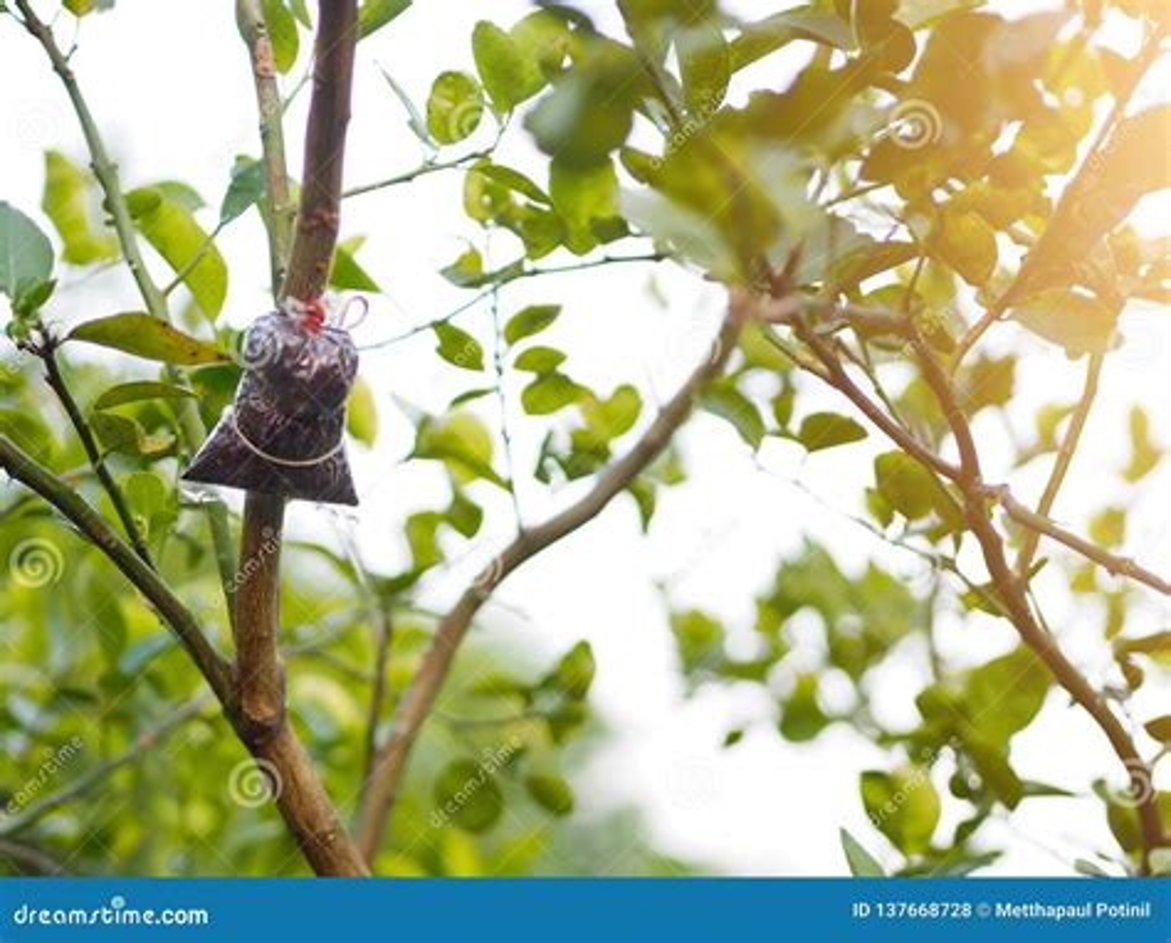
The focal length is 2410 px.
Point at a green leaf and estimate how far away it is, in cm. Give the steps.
Location: (146, 339)
Opposite edges: (77, 327), (228, 359)
Apparent span = √((228 − 77)² + (359 − 327)²) = 154 px
Physical span ≈ 7.1 cm
Depth = focal length × physical span / apparent span = 2410 × 7.1 / 154 = 111.1 cm
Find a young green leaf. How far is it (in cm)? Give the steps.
Location: (181, 245)
Opposite edges: (142, 188), (223, 304)
Apparent span = √((223 − 142)² + (304 − 188)²) = 141 px
Physical span ≈ 7.7 cm
Depth = focal length × physical span / apparent span = 2410 × 7.7 / 141 = 131.6 cm
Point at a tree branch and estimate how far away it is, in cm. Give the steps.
Location: (512, 564)
Opposite edges: (359, 845), (744, 297)
Apparent span = √((744 − 359)² + (845 − 297)²) = 670 px
Physical span ≈ 37.4 cm
Depth = focal length × physical span / apparent span = 2410 × 37.4 / 670 = 134.5 cm
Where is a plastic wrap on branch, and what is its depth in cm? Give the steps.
Location: (287, 413)
Opposite edges: (265, 492), (317, 302)
Apparent span = √((317 − 265)² + (492 − 302)²) = 197 px
Physical span ≈ 9.4 cm
Depth = focal length × physical span / apparent span = 2410 × 9.4 / 197 = 115.0 cm
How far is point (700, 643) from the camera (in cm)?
160.3
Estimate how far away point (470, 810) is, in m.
1.547
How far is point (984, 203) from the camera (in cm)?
107.9
